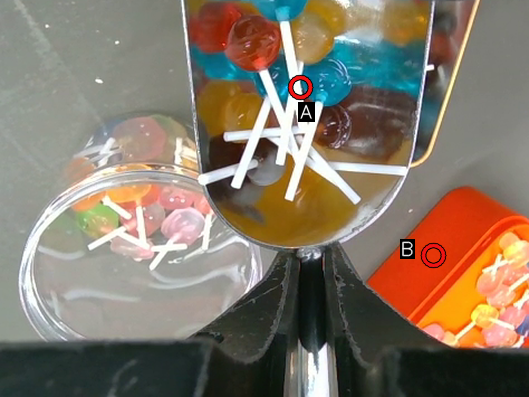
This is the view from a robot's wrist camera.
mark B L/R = right
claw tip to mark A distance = 6.1cm
